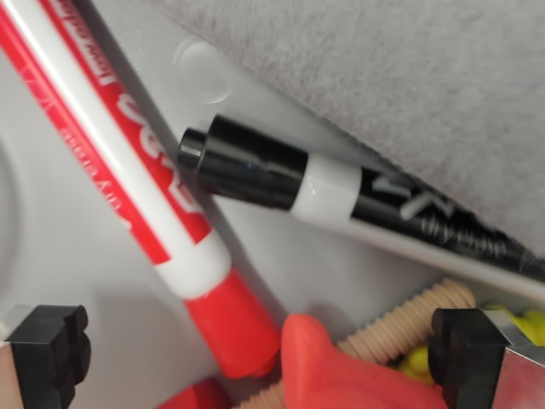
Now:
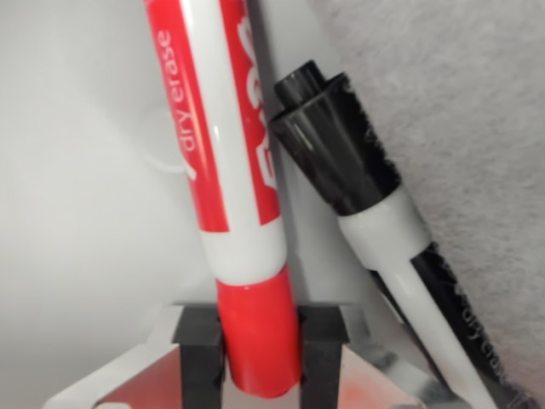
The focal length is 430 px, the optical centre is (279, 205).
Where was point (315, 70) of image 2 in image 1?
moved
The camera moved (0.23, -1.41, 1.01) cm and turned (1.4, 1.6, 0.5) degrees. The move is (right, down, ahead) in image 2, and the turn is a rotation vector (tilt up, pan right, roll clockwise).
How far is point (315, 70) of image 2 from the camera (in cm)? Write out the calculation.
Match in image 1: it moved, so can't triangulate
Estimated depth: about 7.8 cm
